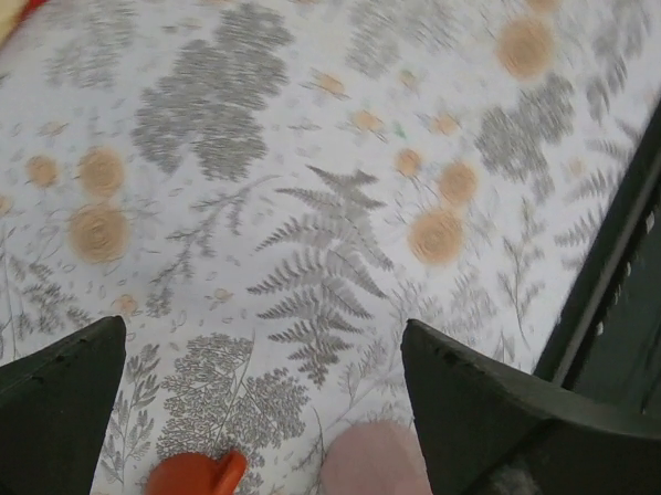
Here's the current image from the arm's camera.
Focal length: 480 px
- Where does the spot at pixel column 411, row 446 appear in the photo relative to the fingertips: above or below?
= below
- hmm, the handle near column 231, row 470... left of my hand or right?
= left
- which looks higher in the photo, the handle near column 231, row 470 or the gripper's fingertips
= the gripper's fingertips
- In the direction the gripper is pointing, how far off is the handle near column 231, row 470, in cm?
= 2.1
